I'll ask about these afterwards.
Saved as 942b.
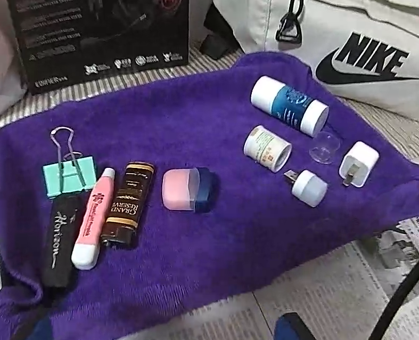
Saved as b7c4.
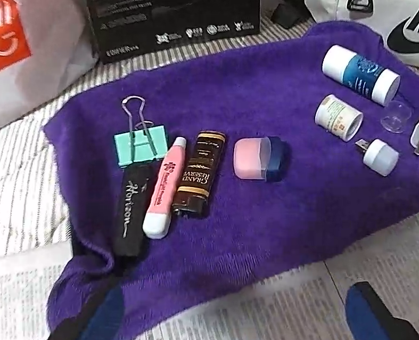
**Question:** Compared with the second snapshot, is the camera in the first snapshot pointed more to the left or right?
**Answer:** Right.

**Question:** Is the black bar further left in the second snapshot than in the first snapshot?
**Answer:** No.

